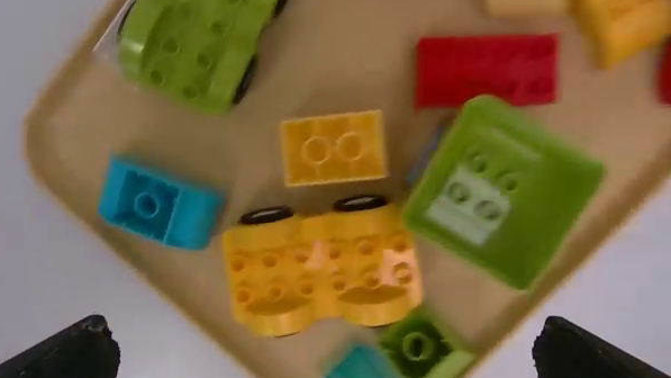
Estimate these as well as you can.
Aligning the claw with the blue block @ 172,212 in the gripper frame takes 7.6 cm left and 4.0 cm down.
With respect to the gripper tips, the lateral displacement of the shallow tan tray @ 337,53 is 0.8 cm right.
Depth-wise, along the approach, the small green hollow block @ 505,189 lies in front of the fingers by 11.5 cm.
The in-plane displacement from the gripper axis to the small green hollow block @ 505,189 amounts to 8.7 cm right and 2.2 cm down.
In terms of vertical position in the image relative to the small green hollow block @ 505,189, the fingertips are further down.
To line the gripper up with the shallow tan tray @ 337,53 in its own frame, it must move 3.2 cm up.
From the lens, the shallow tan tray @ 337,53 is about 22.9 cm away.
